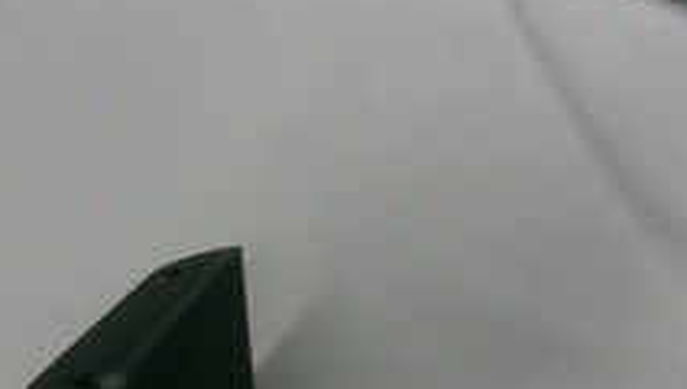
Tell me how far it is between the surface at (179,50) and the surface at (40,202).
~0.04 metres
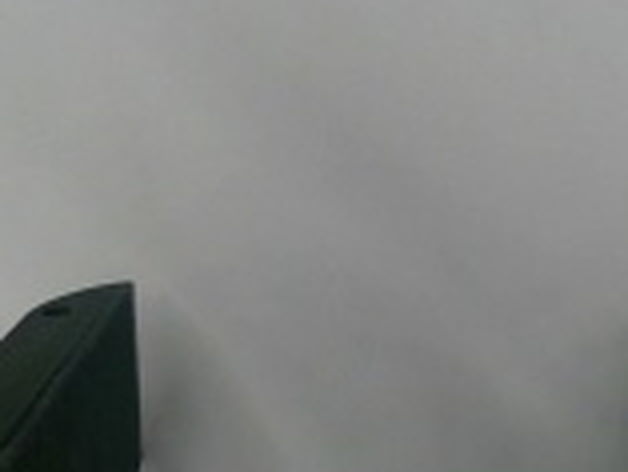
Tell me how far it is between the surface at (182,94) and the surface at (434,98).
~0.04 metres
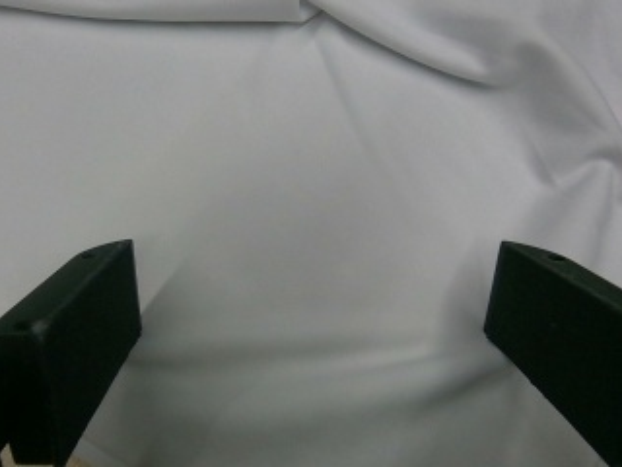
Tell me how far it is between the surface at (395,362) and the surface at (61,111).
~0.12 metres
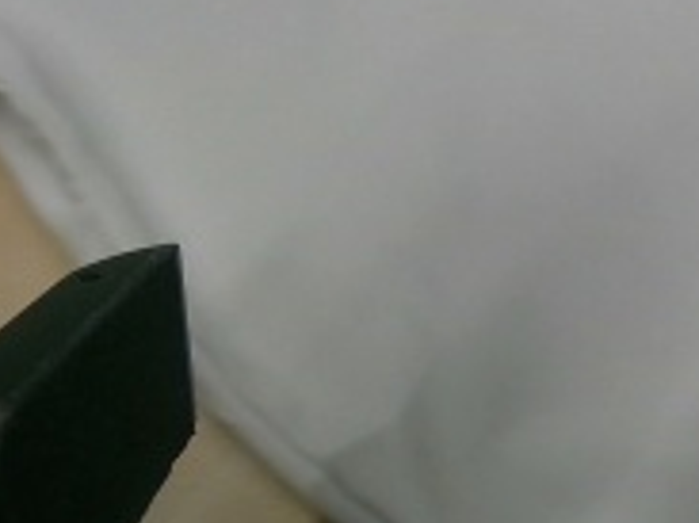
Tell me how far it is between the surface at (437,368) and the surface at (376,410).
~0.01 metres
